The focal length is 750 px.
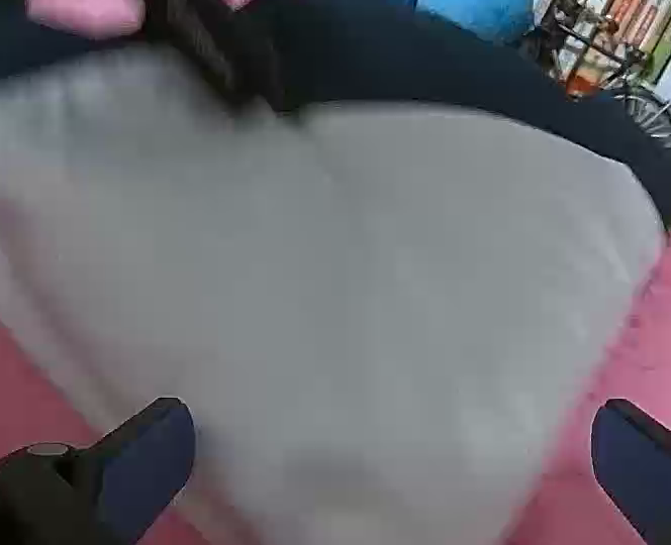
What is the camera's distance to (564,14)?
482 millimetres

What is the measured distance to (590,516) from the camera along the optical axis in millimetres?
239

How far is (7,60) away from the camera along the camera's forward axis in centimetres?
21.6

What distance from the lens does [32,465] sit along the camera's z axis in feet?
0.279
